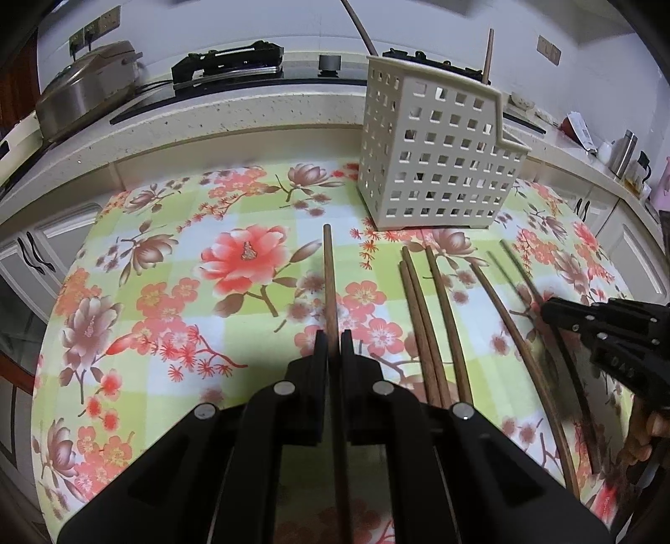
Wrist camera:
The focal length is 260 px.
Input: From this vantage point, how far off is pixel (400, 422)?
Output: 0.064 meters.
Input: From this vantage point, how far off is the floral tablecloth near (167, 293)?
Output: 0.175 meters.
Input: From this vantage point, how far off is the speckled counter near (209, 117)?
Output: 0.222 meters.
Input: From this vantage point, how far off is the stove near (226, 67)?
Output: 0.327 meters.
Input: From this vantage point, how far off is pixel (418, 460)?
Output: 0.050 meters.
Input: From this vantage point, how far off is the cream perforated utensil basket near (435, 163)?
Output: 0.178 meters.
